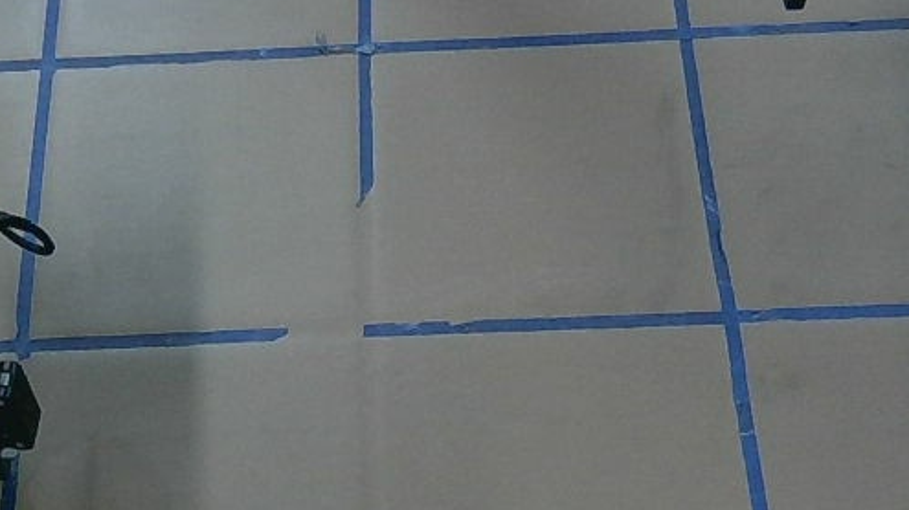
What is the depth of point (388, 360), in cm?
87.1
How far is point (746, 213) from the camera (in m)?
0.905
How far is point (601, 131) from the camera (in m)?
0.940
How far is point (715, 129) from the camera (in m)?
0.939
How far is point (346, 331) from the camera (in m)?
0.883
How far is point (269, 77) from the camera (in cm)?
97.8
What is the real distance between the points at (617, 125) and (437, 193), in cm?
14.4
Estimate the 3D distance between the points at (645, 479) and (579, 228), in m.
0.188
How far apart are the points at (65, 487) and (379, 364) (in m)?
0.225
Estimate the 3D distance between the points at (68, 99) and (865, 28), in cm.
60.2
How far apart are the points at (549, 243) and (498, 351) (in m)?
0.093
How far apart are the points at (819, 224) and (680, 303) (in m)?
0.121
